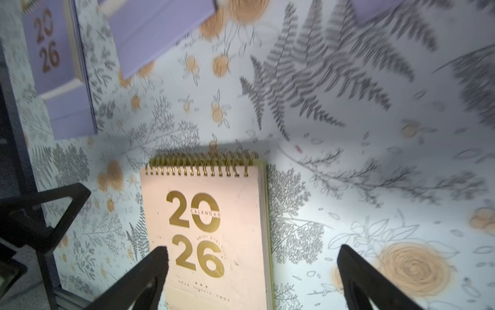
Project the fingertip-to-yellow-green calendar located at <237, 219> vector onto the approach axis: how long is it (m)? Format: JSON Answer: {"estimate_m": 0.049}
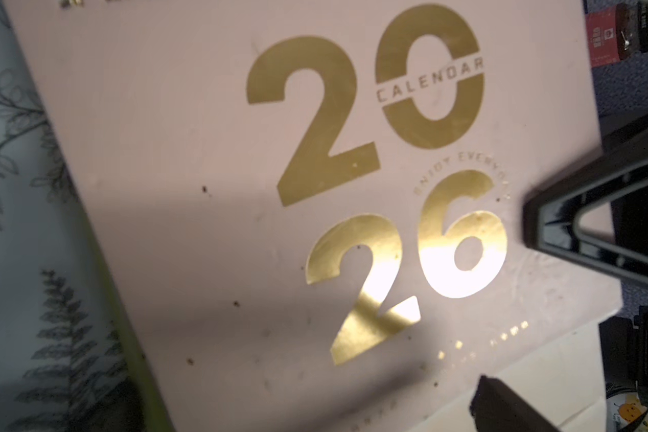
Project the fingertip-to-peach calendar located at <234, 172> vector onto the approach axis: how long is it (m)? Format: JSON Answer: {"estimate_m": 0.010}
